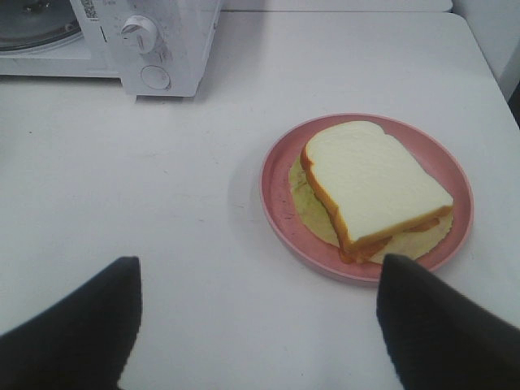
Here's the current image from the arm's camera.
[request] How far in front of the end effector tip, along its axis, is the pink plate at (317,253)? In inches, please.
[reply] 9.0 inches or so.
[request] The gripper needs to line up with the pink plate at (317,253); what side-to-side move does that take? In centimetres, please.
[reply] Looks like 5.9 centimetres right.
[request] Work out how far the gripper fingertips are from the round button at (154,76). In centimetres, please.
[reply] My estimate: 43.5 centimetres.
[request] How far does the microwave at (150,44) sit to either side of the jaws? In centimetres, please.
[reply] Roughly 11.3 centimetres left.
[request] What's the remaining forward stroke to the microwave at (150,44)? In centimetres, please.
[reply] 37.5 centimetres or so.
